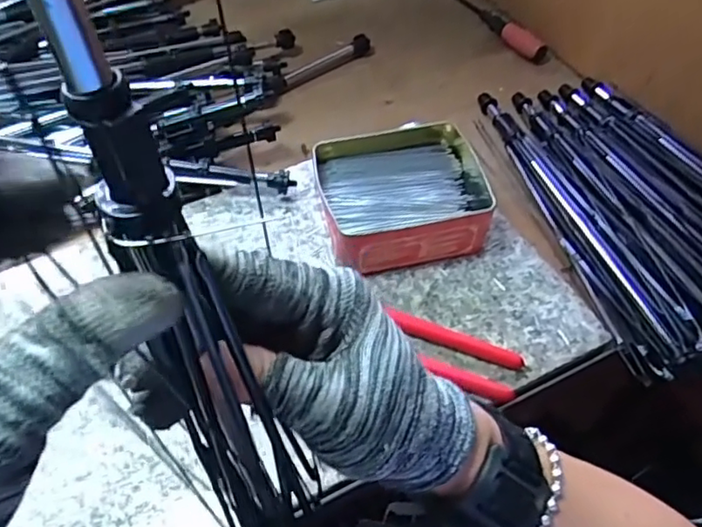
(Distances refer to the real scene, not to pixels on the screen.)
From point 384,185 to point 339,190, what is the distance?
0.118 ft

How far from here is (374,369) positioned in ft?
0.705

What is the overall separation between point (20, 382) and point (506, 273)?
384mm

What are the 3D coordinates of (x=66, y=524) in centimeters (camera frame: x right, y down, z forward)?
(-16.7, 15.3, 34.6)

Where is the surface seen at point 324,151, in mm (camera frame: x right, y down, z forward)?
(-21, -90, 496)

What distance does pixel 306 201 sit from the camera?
502 mm

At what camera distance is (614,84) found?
2.023ft

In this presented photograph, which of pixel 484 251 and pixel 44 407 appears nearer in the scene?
pixel 44 407

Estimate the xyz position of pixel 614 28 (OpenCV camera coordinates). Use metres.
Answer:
(0.249, -0.222, 0.598)

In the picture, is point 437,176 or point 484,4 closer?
point 437,176

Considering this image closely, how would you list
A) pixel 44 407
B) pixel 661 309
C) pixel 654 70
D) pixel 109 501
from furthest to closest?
pixel 654 70, pixel 661 309, pixel 109 501, pixel 44 407

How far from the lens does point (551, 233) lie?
511 mm

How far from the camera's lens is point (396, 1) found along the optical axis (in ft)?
2.416

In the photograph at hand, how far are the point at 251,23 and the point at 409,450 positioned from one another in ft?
1.870

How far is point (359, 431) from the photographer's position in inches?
8.15

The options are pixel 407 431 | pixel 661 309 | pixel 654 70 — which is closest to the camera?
pixel 407 431

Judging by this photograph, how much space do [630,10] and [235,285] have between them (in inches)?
21.02

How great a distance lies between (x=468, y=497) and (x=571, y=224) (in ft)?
1.010

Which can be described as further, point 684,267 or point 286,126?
point 286,126

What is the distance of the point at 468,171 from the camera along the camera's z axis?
49.0 cm

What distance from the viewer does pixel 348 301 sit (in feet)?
0.730

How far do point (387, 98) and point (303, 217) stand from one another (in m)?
0.208

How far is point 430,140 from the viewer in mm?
513
